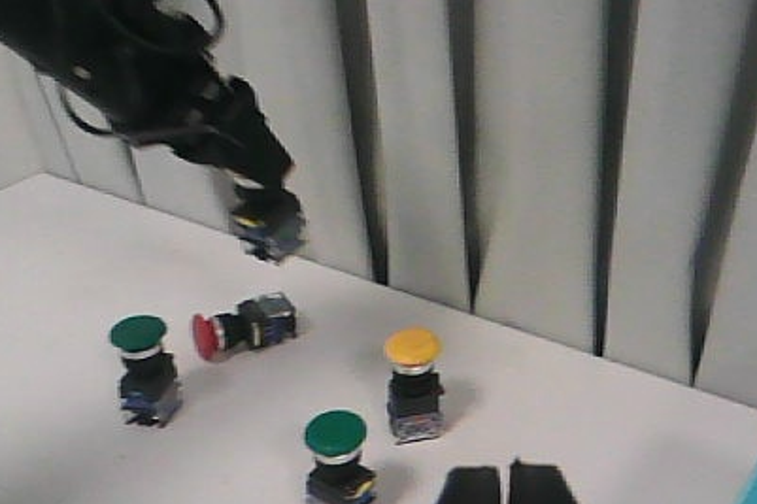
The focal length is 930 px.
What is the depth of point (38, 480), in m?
0.635
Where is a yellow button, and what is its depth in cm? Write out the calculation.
Location: (412, 348)
Endpoints: (386, 346), (440, 346)
Apparent span = 440 - 386 = 54 px
Actual span ≈ 3.8 cm
Depth = focal length · actual span / apparent span = 930 · 3.8 / 54 = 65.4 cm
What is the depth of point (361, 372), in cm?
74.3
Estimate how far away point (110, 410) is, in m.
0.696
